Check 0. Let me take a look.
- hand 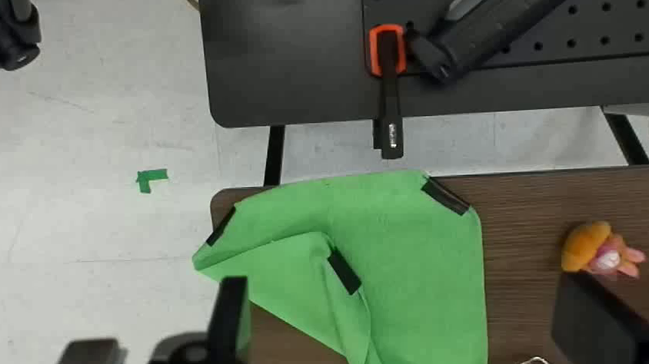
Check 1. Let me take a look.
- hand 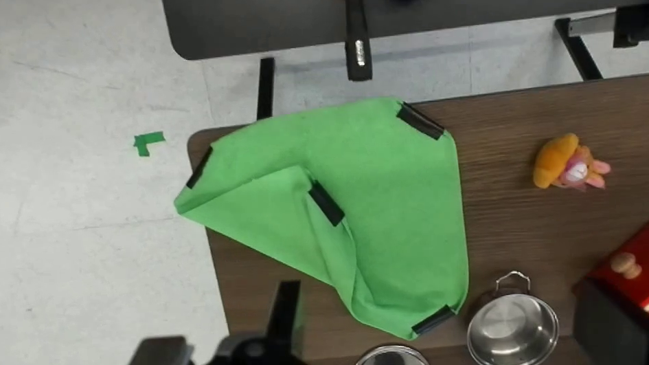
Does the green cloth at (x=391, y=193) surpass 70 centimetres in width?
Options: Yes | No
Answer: No
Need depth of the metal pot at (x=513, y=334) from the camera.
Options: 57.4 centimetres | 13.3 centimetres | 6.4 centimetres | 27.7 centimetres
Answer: 57.4 centimetres
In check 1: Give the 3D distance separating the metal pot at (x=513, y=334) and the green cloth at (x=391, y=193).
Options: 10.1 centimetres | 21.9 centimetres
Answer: 21.9 centimetres
